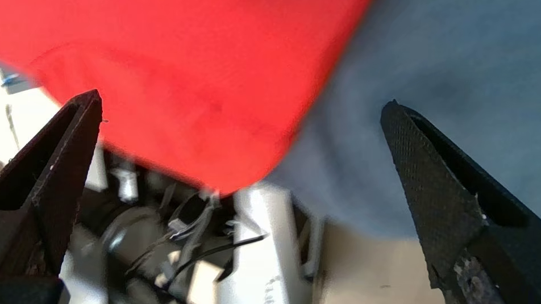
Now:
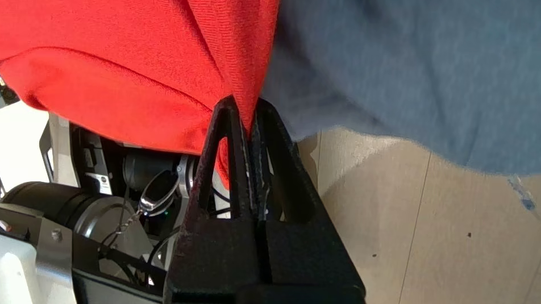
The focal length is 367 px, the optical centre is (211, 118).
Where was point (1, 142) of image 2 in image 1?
[28, 121]
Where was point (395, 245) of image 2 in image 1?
[407, 280]
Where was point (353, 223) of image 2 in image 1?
[367, 252]
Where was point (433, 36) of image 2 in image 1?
[533, 198]
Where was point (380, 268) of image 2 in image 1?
[388, 299]
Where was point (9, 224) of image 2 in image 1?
hidden
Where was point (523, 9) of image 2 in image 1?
out of view
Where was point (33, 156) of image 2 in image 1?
hidden
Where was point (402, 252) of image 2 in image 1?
[413, 287]
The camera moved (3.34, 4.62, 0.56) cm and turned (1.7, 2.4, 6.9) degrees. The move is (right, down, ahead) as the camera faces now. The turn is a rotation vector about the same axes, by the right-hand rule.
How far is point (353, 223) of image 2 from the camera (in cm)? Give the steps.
Match in image 1: (367, 252)
Lens distortion: small
Without the rotation = (367, 252) rotated by (-1.7, -2.4, -6.9) degrees = (366, 243)
Parallax in y = 243 − 223 = 20 px
Pixels from centre = 243 − 118 = 125 px
Depth = (focal length × move down − pixels from centre × move ahead) ÷ parallax = (367 × 4.62 − 125 × 0.56) ÷ 20 = (1695.54 − 70) ÷ 20 = 1625.54 ÷ 20 = 81.3 cm
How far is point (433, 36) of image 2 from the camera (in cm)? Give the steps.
Match in image 1: (533, 198)
Lens distortion: too large to triangulate
Estimated depth ≈ 12.3 cm
